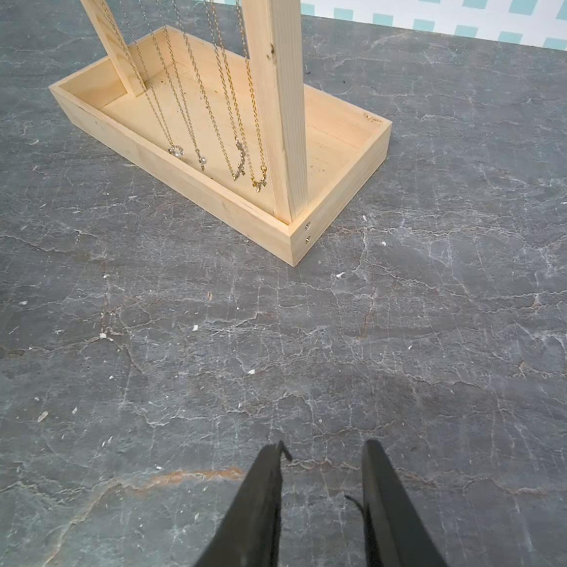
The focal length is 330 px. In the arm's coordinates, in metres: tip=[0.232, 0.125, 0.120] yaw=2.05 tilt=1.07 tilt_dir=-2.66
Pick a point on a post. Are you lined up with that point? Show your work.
Post: pixel (267, 67)
Going straight down, the gripper lands at: (323, 499)
Error right in the picture ≈ -0.029 m
Error up in the picture ≈ 0.165 m
Picture right, in the arm's axes = (cos(yaw), sin(yaw)) = (cos(2.05), sin(2.05)) = (-0.461, 0.887)
Picture up, in the arm's axes = (-sin(yaw), cos(yaw)) = (-0.887, -0.461)
Move = error right * picture right + error up * picture up = -0.029 * (-0.461, 0.887) + 0.165 * (-0.887, -0.461) = (-0.133, -0.102) m
New position = tip + move = (0.232, 0.125) + (-0.133, -0.102) = (0.099, 0.023) m
Length of the move = sqrt((-0.133)^2 + (-0.102)^2) = 0.168 m
Lined up (within 0.02 m)? 0.168 >= 0.02, so no
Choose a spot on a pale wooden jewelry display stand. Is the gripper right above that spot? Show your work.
Pale wooden jewelry display stand: pixel (326, 139)
Going straight down, the gripper lands at: (323, 499)
Error right in the picture ≈ 0.001 m
Error up in the picture ≈ 0.299 m
Picture right, in the arm's axes = (cos(yaw), sin(yaw)) = (cos(2.05), sin(2.05)) = (-0.461, 0.887)
Picture up, in the arm's axes = (-sin(yaw), cos(yaw)) = (-0.887, -0.461)
Move = error right * picture right + error up * picture up = 0.001 * (-0.461, 0.887) + 0.299 * (-0.887, -0.461) = (-0.266, -0.137) m
New position = tip + move = (0.232, 0.125) + (-0.266, -0.137) = (-0.034, -0.012) m
Length of the move = sqrt((-0.266)^2 + (-0.137)^2) = 0.299 m
Lined up (within 0.02 m)? 0.299 >= 0.02, so no
